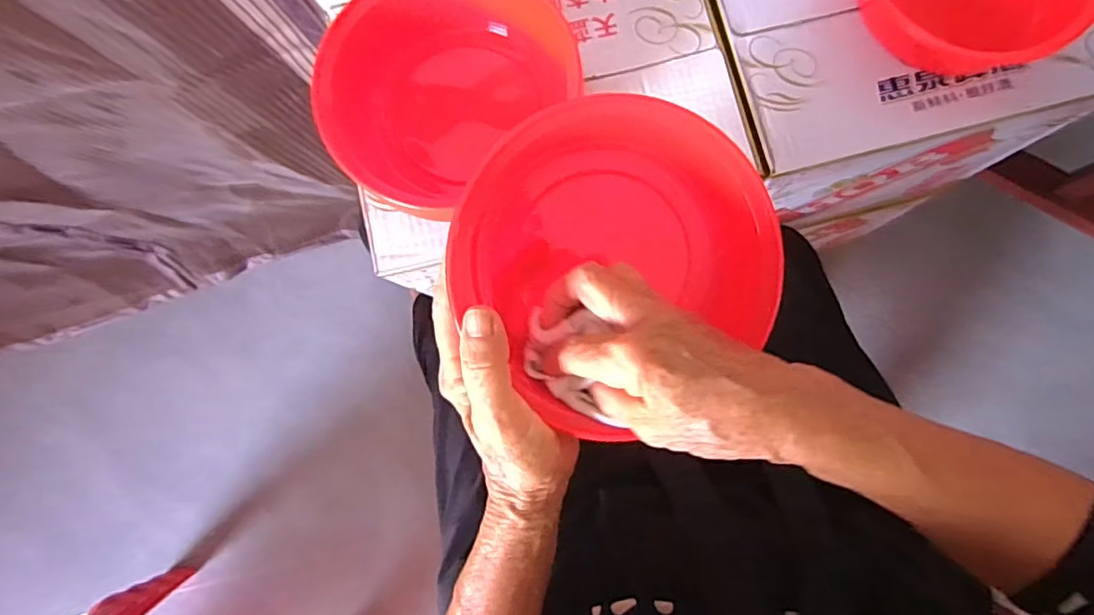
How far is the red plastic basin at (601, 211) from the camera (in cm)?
33.8
